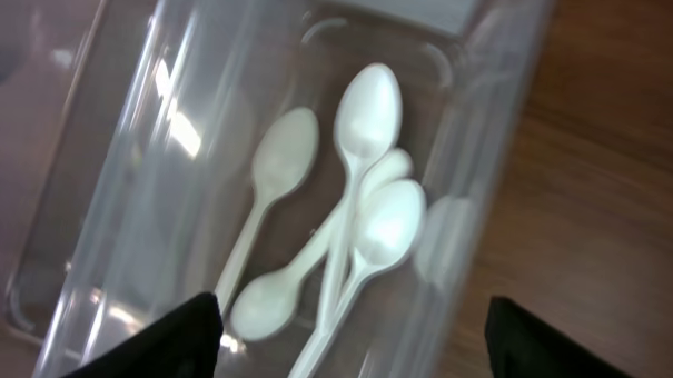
Prompt: I need to know whether the white spoon at <285, 152> is less than 30 cm from the hand's fingertips. True or false?
Response: True

